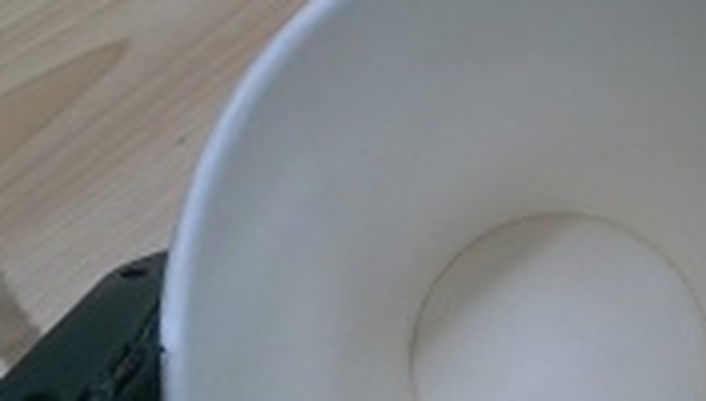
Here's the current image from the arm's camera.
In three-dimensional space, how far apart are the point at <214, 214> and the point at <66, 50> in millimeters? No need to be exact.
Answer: Roughly 130 millimeters.
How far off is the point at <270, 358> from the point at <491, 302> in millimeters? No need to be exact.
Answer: Roughly 58 millimeters.
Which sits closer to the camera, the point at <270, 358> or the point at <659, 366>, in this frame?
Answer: The point at <270, 358>.
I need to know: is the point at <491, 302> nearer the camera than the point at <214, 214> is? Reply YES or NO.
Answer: NO.
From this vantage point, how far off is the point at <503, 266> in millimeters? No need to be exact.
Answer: Roughly 139 millimeters.
